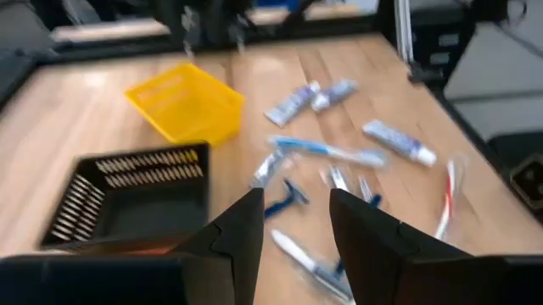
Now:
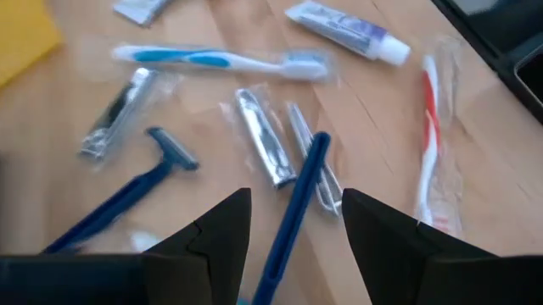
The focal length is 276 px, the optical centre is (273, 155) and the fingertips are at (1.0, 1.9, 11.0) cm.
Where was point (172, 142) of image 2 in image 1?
[296, 188]
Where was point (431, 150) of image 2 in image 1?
[445, 215]
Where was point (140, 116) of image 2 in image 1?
[278, 172]
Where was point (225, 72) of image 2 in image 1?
[324, 157]
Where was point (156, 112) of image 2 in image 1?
[286, 172]
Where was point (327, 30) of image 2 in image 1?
[387, 141]
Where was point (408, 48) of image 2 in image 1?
[435, 157]
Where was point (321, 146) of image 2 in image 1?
[376, 201]
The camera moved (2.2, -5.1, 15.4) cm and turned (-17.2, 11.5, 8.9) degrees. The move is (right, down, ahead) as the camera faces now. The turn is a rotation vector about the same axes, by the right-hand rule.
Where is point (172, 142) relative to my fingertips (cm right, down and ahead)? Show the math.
In image 1: (296, 188)
Lens distortion: small
Without the rotation = (296, 188) rotated by (17.2, -11.5, -8.9) degrees = (238, 105)
Disparity in x = 238 - 172 = 66 px
Pixels from centre = 238 - 273 = -35 px
Depth = (focal length * move right - pixels from centre * move ahead) / disparity = (276 * 2.2 - (-35) * 15.4) / 66 = (607.2 - (-539)) / 66 = 1146.2 / 66 = 17.4 cm
Right of the camera = (x - centre x) * depth / focal length = (172 - 273) * 17.4 / 276 = -6.4 cm
Down from the camera = (y - centre y) * depth / focal length = (142 - 155) * 17.4 / 276 = -0.8 cm
From the fingertips = (right, down, depth) - fingertips = (-6.4, -0.8, 17.4) - (1.0, 1.9, 11.0) = (-7.4, -2.7, 6.4) cm
Between the fingers? no
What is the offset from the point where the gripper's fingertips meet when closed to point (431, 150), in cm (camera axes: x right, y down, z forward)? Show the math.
In image 1: (445, 215)
Lens distortion: small
Without the rotation = (445, 215) rotated by (17.2, -11.5, -8.9) degrees = (375, 109)
Disparity in x = 375 - 431 = -56 px
Pixels from centre = 375 - 273 = 102 px
Depth = (focal length * move right - pixels from centre * move ahead) / disparity = (276 * 2.2 - 102 * 15.4) / (-56) = (607.2 - 1570.8) / (-56) = -963.6 / (-56) = 17.2 cm
Right of the camera = (x - centre x) * depth / focal length = (431 - 273) * 17.2 / 276 = 9.8 cm
Down from the camera = (y - centre y) * depth / focal length = (150 - 155) * 17.2 / 276 = -0.3 cm
From the fingertips = (right, down, depth) - fingertips = (9.8, -0.3, 17.2) - (1.0, 1.9, 11.0) = (8.8, -2.2, 6.2) cm
Between the fingers? no
